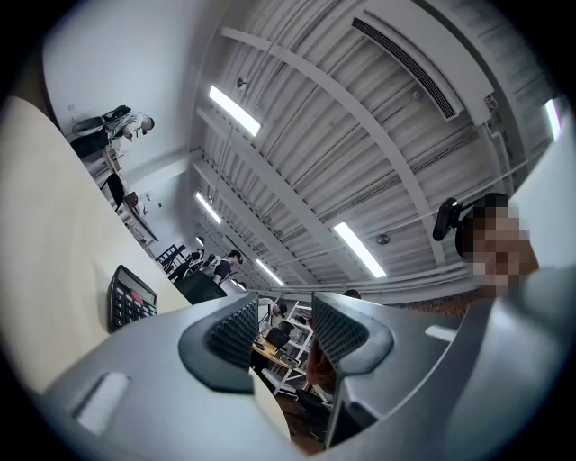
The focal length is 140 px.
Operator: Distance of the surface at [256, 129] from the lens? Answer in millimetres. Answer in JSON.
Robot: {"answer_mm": 1562}
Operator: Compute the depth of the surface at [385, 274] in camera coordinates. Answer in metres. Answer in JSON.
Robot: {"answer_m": 1.847}
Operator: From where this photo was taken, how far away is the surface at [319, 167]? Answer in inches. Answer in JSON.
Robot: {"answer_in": 83.0}
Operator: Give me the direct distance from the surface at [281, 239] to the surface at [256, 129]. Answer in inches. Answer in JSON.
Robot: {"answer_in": 116.3}
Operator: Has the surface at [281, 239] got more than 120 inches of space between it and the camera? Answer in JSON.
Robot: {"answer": true}
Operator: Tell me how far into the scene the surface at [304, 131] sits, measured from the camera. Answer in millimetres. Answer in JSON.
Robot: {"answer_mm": 1855}
